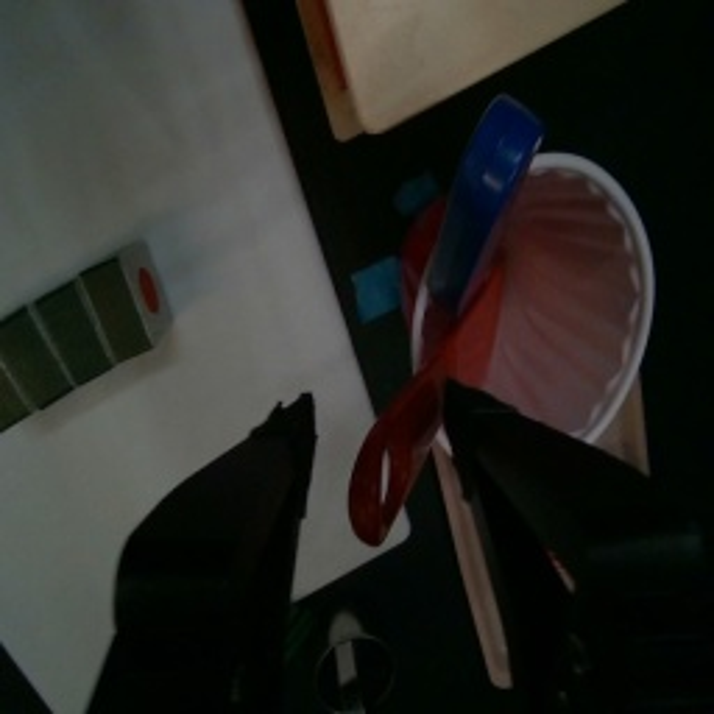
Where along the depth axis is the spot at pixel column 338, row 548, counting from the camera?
Approx. 0.306 m
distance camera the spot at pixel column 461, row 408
Approx. 0.127 m
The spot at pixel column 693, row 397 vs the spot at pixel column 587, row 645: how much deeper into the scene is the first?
Approx. 0.261 m
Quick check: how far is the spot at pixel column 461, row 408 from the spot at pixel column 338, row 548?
Approx. 0.204 m
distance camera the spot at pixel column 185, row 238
Approx. 0.247 m
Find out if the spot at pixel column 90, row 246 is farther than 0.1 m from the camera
Yes
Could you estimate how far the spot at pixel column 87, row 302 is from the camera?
Approx. 0.215 m
